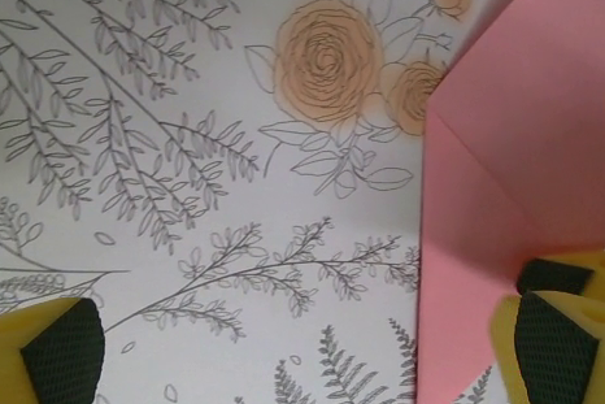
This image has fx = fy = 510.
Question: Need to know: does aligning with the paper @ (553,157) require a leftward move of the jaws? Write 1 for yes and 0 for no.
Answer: 0

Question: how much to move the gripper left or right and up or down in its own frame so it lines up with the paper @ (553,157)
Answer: 0.095 metres right / 0.020 metres down

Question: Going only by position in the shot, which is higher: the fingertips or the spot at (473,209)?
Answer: the spot at (473,209)

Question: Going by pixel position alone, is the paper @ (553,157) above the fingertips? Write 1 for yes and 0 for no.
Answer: 1

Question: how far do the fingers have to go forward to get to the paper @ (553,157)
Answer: 0.098 metres

